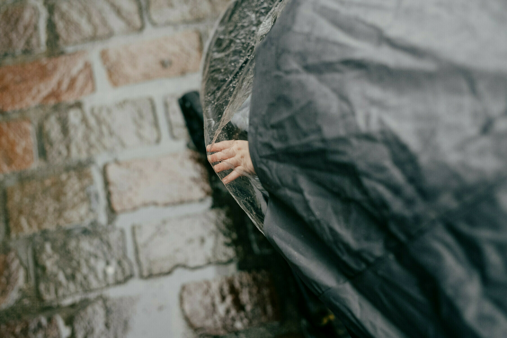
Prompt: How far apart, point to point, are the red brick at <154, 59> and pixel <50, 125>, in cm? No need to be exact. Digits only.
Response: 22

Prompt: How much more remote from the camera is the red brick at <154, 59> than pixel <237, 132>, in cm? No need to be exact. Digits only.
Response: 26

Prompt: Say how far pixel <237, 132> is from the grey brick at <100, 129>. Answer in cm. No need to be exact. Digits only.
Response: 35

Prompt: From the camera, how far is the grey brick at <100, 129>, in cm? No need to be exact. Digits only.
Response: 63

Prompt: Depth to pixel <50, 125>, please. Answer in cm. No need to be exact. Digits only.
Response: 64

Prompt: Judging from the image, how far is pixel <143, 34> from pixel <41, 60>, in cm? No need to be exact. Digits only.
Response: 19

